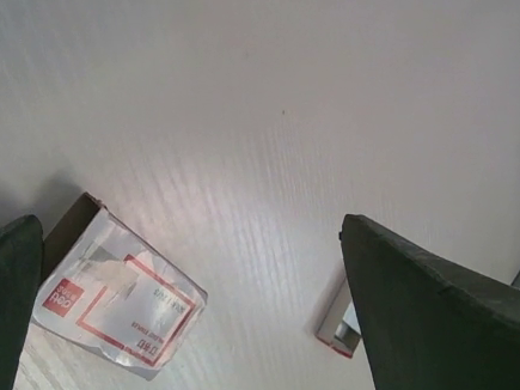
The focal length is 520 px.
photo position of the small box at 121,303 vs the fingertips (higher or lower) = lower
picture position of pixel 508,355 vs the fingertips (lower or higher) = lower
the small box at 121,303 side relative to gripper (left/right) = left
